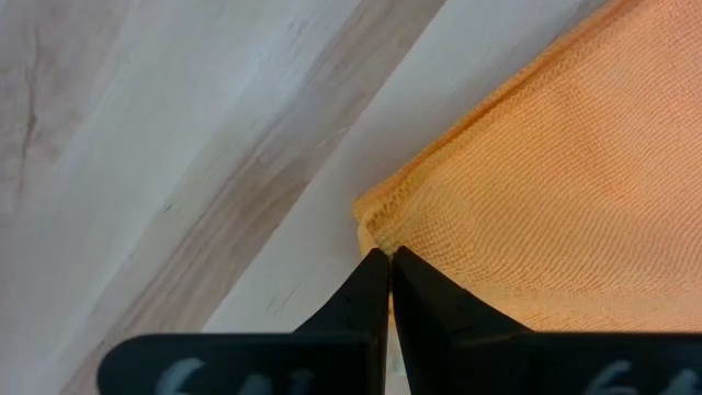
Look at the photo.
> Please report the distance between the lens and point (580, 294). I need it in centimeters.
Somewhere near 14.9 cm.
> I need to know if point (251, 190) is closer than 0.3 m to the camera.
yes
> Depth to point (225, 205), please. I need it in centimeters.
Depth: 14.8 cm.
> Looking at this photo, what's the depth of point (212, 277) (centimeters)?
Estimated at 15.3 cm.
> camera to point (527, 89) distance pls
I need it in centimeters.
It's 14.1 cm away.
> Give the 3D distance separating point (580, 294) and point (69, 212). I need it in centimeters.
That's roughly 21.7 cm.
